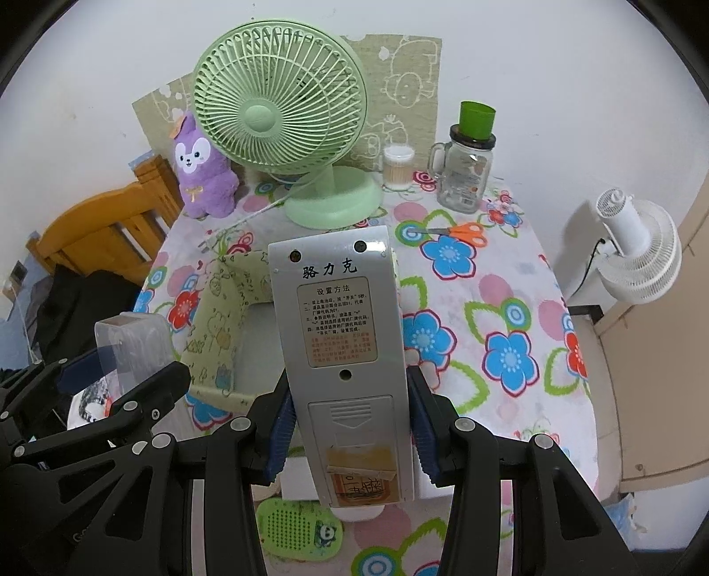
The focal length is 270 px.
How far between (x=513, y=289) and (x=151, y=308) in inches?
22.82

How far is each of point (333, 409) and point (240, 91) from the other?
30.2 centimetres

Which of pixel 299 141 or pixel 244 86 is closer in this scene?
pixel 244 86

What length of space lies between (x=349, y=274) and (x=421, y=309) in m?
0.261

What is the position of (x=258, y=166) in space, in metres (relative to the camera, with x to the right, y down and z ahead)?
(-0.125, -0.183, 0.317)

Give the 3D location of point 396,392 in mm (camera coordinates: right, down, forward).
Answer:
(16, 33, 96)

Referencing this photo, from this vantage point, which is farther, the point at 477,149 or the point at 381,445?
the point at 477,149

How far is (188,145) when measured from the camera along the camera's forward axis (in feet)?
1.225

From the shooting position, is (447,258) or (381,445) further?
(447,258)

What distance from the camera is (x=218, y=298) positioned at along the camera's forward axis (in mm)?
272

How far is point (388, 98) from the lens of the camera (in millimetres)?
384

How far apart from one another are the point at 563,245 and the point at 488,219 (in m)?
0.493

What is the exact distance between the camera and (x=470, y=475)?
54 millimetres

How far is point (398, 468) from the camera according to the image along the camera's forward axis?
0.321 ft

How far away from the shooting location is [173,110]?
35.3 cm

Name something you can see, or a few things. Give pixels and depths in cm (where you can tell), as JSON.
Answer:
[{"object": "storage box", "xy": [217, 319], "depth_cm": 26.9}, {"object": "white fan", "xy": [638, 253]}, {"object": "grey remote control", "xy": [341, 337], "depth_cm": 9.5}, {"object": "flowered tablecloth", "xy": [488, 319], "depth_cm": 32.1}, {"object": "clear box", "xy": [133, 350]}]

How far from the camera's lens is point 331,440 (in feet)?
0.323

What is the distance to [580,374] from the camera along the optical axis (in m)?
0.263
